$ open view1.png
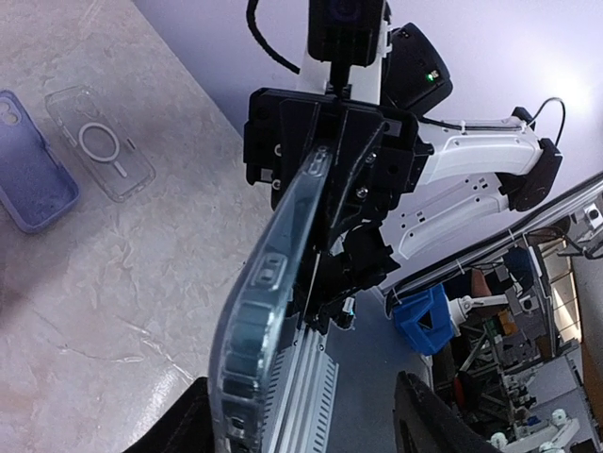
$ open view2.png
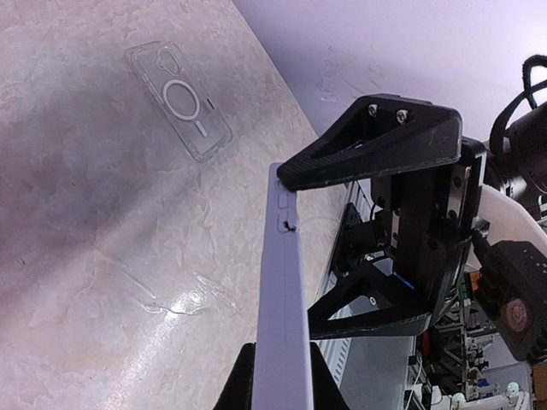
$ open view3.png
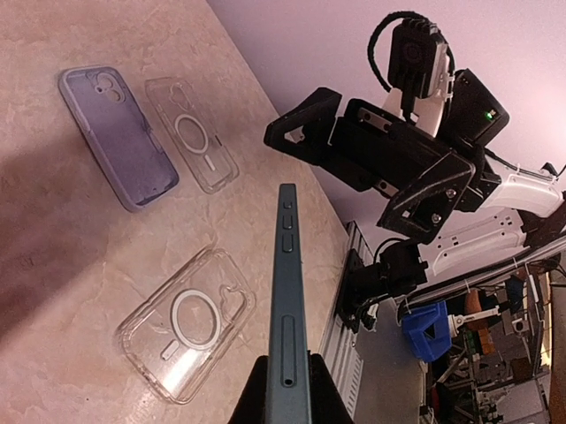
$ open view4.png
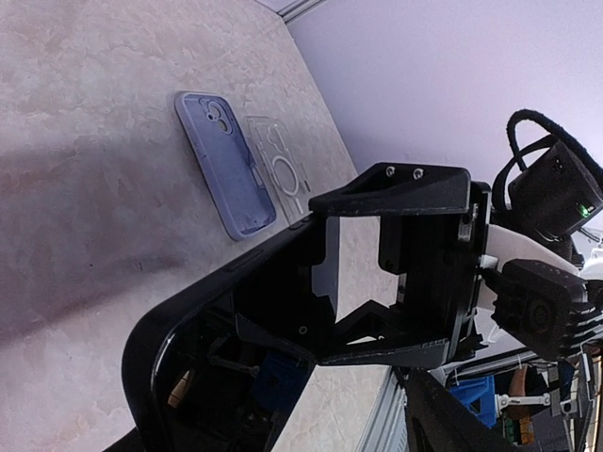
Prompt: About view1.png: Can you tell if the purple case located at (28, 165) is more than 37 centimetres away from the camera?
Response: No.

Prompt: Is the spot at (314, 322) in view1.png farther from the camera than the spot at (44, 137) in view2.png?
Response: Yes.

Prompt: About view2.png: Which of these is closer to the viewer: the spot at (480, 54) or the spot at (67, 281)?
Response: spot at (67, 281)

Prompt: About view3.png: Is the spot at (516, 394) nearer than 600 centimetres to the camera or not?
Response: Yes.

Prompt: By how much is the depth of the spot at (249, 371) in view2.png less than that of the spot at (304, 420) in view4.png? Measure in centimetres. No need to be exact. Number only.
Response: 22

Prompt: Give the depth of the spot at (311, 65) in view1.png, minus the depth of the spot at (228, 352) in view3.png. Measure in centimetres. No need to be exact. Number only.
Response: -10

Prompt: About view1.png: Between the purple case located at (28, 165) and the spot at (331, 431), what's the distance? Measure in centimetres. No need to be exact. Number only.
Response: 48

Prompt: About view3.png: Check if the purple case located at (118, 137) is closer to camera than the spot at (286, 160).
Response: Yes.

